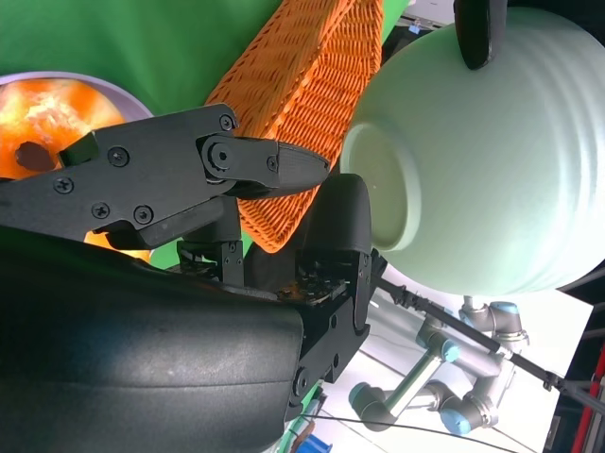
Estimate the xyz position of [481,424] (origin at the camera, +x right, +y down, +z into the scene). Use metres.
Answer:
(0.719, 0.821, 1.499)

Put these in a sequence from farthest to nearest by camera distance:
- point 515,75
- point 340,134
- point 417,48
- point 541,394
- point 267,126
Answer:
point 541,394 → point 340,134 → point 267,126 → point 417,48 → point 515,75

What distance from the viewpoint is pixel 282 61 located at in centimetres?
32.8

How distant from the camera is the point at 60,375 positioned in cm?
5.6

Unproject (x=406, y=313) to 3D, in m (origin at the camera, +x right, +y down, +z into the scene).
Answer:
(0.438, 0.392, 1.630)

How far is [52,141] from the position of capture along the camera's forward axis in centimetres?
20.5

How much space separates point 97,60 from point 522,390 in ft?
6.665

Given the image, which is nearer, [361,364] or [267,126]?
[267,126]

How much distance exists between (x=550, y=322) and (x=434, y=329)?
0.735 m

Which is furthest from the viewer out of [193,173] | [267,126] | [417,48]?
[267,126]

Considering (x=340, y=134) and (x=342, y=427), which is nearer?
(x=340, y=134)

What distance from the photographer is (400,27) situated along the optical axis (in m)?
1.183

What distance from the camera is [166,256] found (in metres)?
0.387

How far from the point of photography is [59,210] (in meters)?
0.083

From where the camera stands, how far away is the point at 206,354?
0.237 feet

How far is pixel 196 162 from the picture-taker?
11.3 cm

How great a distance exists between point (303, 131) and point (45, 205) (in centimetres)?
41.4

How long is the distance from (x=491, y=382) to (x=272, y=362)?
5.896 feet

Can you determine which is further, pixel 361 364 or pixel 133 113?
pixel 361 364

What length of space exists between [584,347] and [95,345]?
4718 millimetres

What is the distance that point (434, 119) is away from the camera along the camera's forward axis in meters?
0.194

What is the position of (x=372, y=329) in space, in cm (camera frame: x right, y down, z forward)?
(30.5, 48.6, 170.7)

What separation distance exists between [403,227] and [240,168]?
13.0 centimetres
